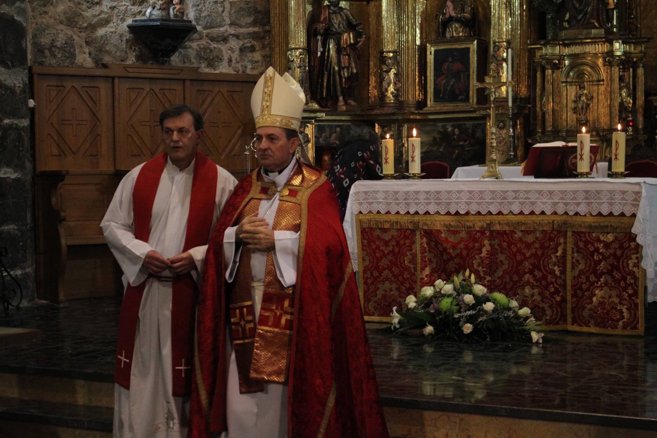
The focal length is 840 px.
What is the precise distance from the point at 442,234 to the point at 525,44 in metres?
4.05

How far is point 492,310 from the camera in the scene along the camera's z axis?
525 cm

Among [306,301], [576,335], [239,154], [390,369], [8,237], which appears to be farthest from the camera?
[239,154]

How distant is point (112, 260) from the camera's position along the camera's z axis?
7.88 meters

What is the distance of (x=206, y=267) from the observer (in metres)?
3.37

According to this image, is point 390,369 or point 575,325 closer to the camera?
point 390,369

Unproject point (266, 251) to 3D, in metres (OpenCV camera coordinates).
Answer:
(-0.25, 0.13, 3.33)

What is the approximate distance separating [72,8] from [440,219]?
4.80 metres

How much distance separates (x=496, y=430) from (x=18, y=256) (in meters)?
5.01

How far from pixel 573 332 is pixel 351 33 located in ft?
16.3

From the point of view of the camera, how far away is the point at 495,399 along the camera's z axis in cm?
391

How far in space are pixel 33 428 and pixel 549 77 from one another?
20.2 ft

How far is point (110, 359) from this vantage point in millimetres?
4879

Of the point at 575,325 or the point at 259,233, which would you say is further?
the point at 575,325

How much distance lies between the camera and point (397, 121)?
9.32 m

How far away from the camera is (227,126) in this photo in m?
8.84

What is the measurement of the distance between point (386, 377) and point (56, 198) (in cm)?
414

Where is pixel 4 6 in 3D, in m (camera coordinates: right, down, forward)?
(-2.81, -1.85, 7.33)

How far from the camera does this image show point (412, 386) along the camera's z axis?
13.7 feet

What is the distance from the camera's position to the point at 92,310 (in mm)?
6922

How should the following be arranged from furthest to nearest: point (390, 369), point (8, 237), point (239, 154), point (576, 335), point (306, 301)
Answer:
1. point (239, 154)
2. point (8, 237)
3. point (576, 335)
4. point (390, 369)
5. point (306, 301)

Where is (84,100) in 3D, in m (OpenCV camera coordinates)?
(-2.33, -1.13, 8.06)

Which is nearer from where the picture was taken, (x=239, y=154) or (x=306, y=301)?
(x=306, y=301)
